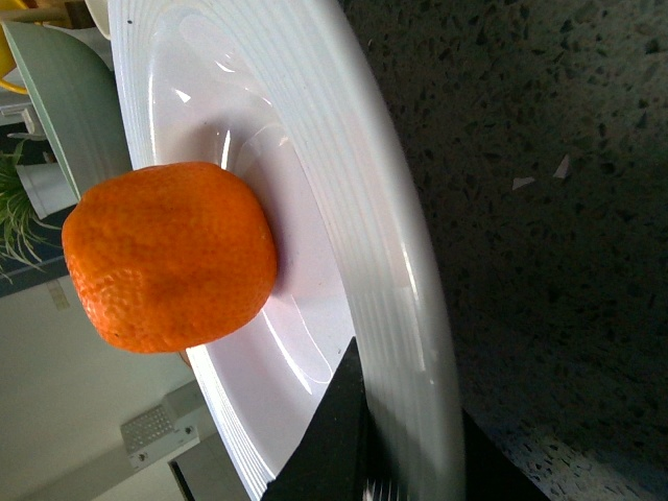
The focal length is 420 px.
[request] Which way should the orange at (168, 244) slide to reach the farther side edge of the photo, left or right?
[reply] right
[request] Which way must the camera pan, right or left, for the orange at (168, 244) to leave the frame without ever passing the middle?
[reply] right
